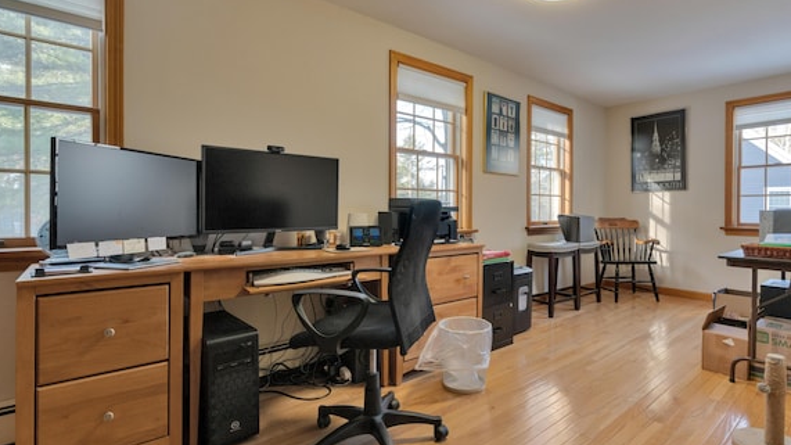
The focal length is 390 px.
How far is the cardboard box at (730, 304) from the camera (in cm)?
306.1
